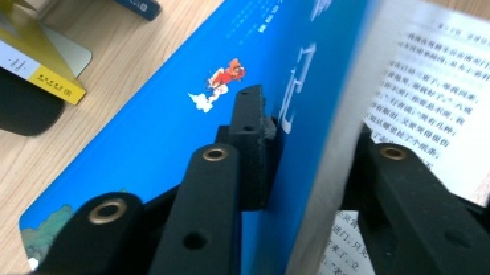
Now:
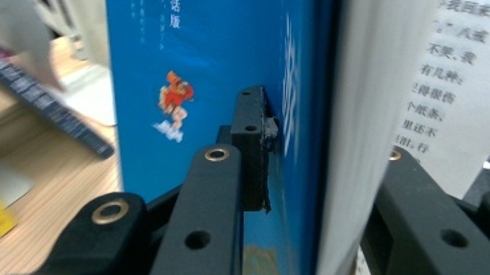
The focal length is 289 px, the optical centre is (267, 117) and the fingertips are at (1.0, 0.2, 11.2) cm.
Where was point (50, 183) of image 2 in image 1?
[108, 50]
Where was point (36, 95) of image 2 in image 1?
out of view
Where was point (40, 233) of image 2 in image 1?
[105, 100]
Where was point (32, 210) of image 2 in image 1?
[96, 78]
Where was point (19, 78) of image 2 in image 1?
out of view
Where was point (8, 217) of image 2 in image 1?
[79, 85]
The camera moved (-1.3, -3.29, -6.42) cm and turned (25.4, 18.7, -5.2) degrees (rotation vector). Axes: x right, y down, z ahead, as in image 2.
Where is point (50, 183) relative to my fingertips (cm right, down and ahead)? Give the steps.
Match in image 1: (108, 50)
Lens distortion: small
With the camera's turn undone = (108, 50) rotated by (-25.4, -18.7, 5.2) degrees = (-41, 158)
Shift in x = -41 - 50 = -91 px
Pixels from centre = -41 - 267 = -308 px
Depth = (focal length × move right - pixels from centre × move ahead) / shift = (289 × (-1.3) - (-308) × (-6.42)) / (-91) = (-375.7 - 1977.36) / (-91) = -2353.06 / (-91) = 25.9 cm
Right of the camera ≈ -19.7 cm
Down from the camera ≈ 5.9 cm
Offset = (right, down, depth) - fingertips = (-19.7, 5.9, 25.9) - (1.0, 0.2, 11.2) = (-20.7, 5.7, 14.7) cm
Would the fingertips close on that exact spot? no
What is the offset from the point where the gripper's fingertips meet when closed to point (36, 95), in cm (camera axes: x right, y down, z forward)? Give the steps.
Match in image 1: out of view, so can't triangulate
Depth by eye ≈ 20.7 cm
Right of the camera ≈ -16.8 cm
Down from the camera ≈ -1.6 cm
Offset = (right, down, depth) - fingertips = (-16.8, -1.6, 20.7) - (1.0, 0.2, 11.2) = (-17.8, -1.8, 9.5) cm
Would the fingertips close on that exact spot? no
